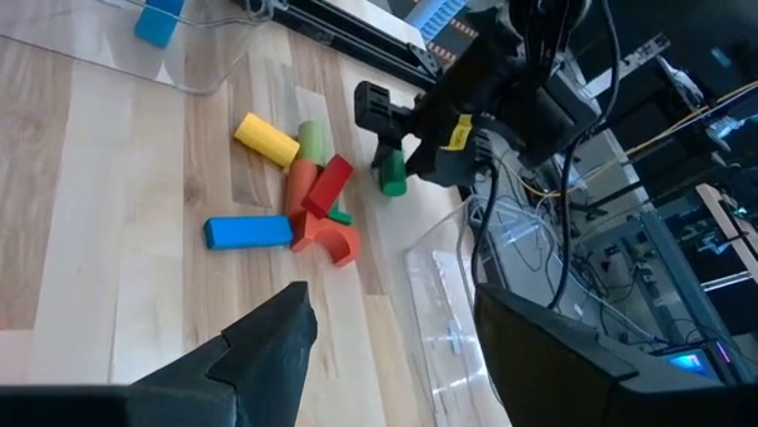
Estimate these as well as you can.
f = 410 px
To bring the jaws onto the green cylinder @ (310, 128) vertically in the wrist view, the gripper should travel 0.3 cm up.
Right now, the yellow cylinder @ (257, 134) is 33.0 cm from the gripper tips.
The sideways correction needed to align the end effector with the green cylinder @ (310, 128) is 6.6 cm to the left.
